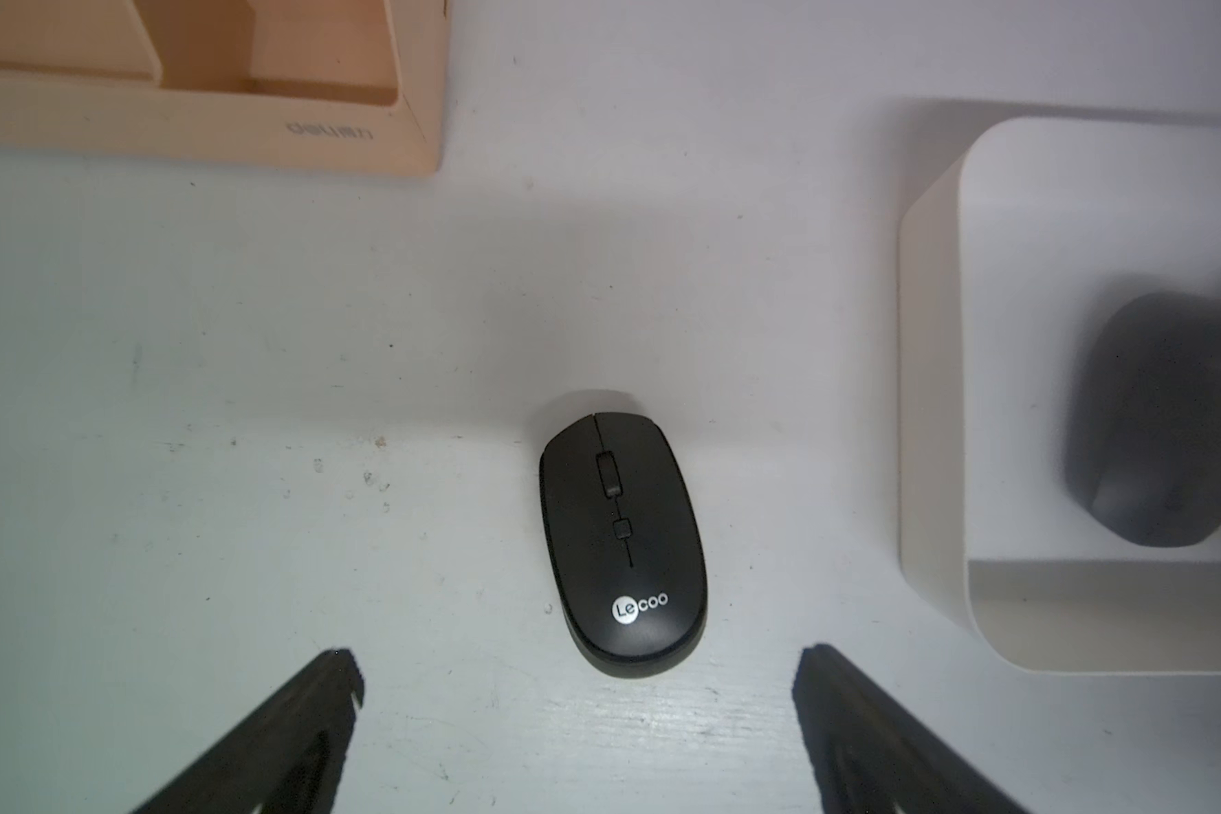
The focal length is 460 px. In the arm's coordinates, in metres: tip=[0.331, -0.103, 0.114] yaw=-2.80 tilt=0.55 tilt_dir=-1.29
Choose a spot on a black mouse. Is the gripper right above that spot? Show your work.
Black mouse: pixel (617, 511)
Going straight down, the gripper lands at: (573, 569)
Gap right in the picture ≈ 0.017 m
Gap up in the picture ≈ 0.021 m
Picture right, in the arm's axes = (cos(yaw), sin(yaw)) = (cos(-2.80), sin(-2.80)) = (-0.942, -0.335)
Picture up, in the arm's axes = (-sin(yaw), cos(yaw)) = (0.335, -0.942)
Move = gap right · picture right + gap up · picture up = 0.017 · (-0.942, -0.335) + 0.021 · (0.335, -0.942) = (-0.009, -0.025) m
New position = tip + move = (0.331, -0.103) + (-0.009, -0.025) = (0.322, -0.128) m
Distance to move = √((-0.009)² + (-0.025)²) = 0.027 m
Lined up (within 0.02 m)? 0.027 ≥ 0.02, so no
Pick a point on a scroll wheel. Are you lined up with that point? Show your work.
Scroll wheel: pixel (608, 471)
Going straight down, the gripper lands at: (573, 569)
Gap right in the picture ≈ 0.013 m
Gap up in the picture ≈ 0.035 m
Picture right, in the arm's axes = (cos(yaw), sin(yaw)) = (cos(-2.80), sin(-2.80)) = (-0.942, -0.335)
Picture up, in the arm's axes = (-sin(yaw), cos(yaw)) = (0.335, -0.942)
Move = gap right · picture right + gap up · picture up = 0.013 · (-0.942, -0.335) + 0.035 · (0.335, -0.942) = (-0.001, -0.037) m
New position = tip + move = (0.331, -0.103) + (-0.001, -0.037) = (0.330, -0.140) m
Distance to move = √((-0.001)² + (-0.037)²) = 0.037 m
Lined up (within 0.02 m)? 0.037 ≥ 0.02, so no
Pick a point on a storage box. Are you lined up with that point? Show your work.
Storage box: pixel (310, 84)
Going straight down, the gripper lands at: (573, 569)
Gap right in the picture ≈ -0.113 m
Gap up in the picture ≈ 0.190 m
Picture right, in the arm's axes = (cos(yaw), sin(yaw)) = (cos(-2.80), sin(-2.80)) = (-0.942, -0.335)
Picture up, in the arm's axes = (-sin(yaw), cos(yaw)) = (0.335, -0.942)
Move = gap right · picture right + gap up · picture up = -0.113 · (-0.942, -0.335) + 0.190 · (0.335, -0.942) = (0.170, -0.141) m
New position = tip + move = (0.331, -0.103) + (0.170, -0.141) = (0.501, -0.244) m
Distance to move = √(0.170² + (-0.141)²) = 0.221 m
Lined up (within 0.02 m)? 0.221 ≥ 0.02, so no
